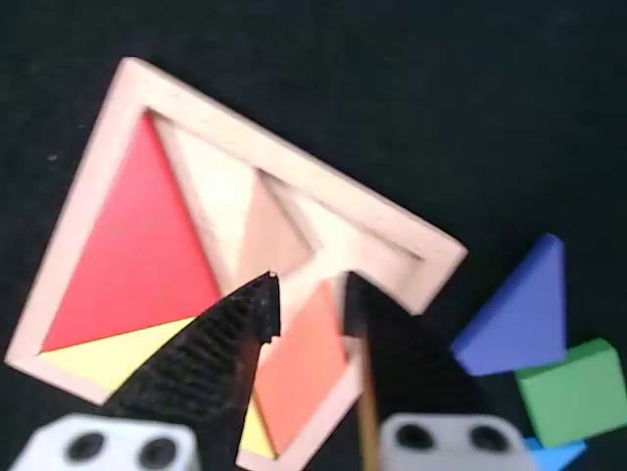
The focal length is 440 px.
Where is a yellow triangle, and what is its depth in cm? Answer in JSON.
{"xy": [108, 360], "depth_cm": 16.2}
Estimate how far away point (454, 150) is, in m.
0.144
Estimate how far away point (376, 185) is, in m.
0.148
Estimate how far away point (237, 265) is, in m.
0.155
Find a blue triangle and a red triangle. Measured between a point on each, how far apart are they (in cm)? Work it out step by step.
Blue triangle: at (516, 333), depth ≈ 15.6 cm
Red triangle: at (142, 275), depth ≈ 15.1 cm
Offset across the image ≈ 13.1 cm
Depth offset = 15.6 − 15.1 = 0.5 cm
Distance = √(offset across the image² + depth offset²) = √(13.1² + 0.5²) = 13.1 cm
